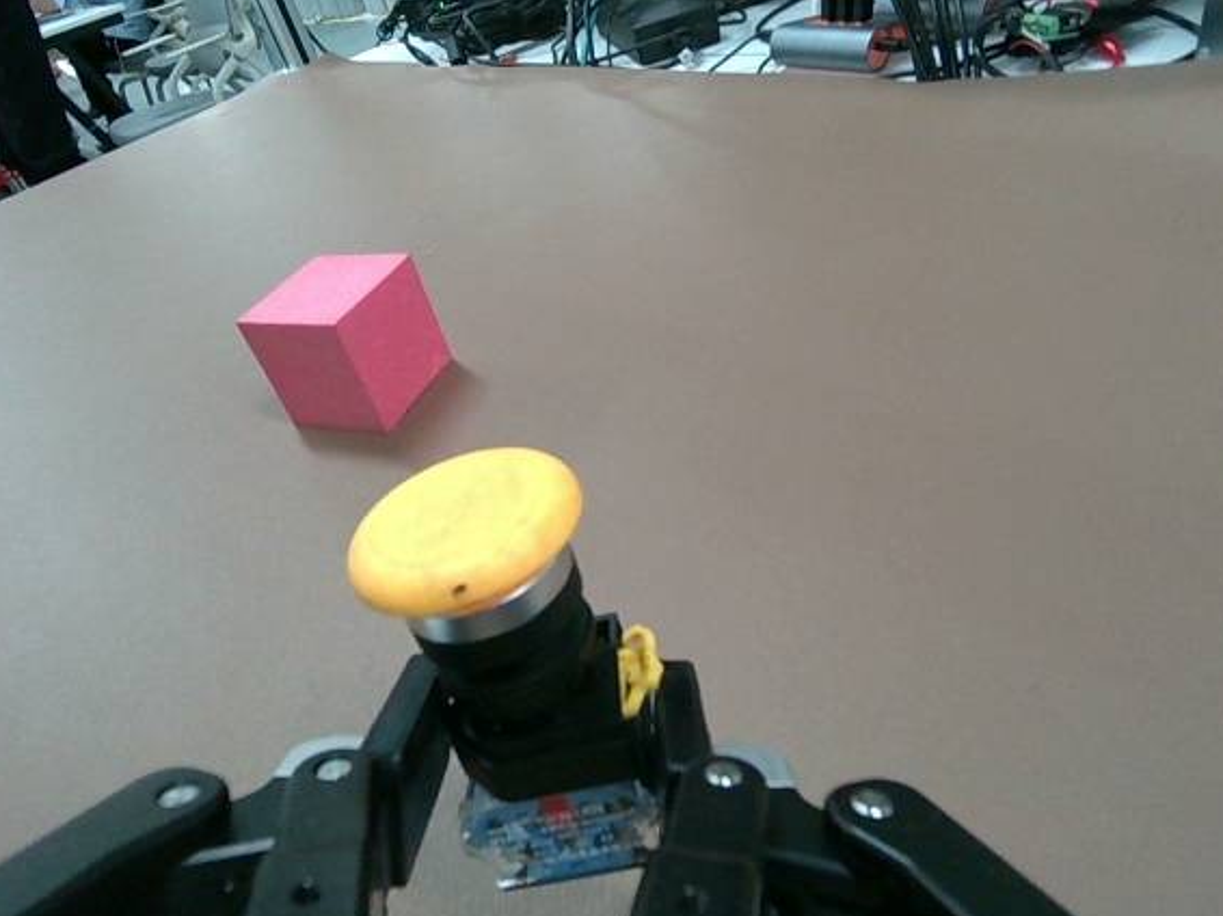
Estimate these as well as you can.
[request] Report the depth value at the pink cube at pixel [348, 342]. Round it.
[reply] Depth: 14 inches.
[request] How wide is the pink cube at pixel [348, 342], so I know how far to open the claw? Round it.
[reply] My estimate is 3 inches.
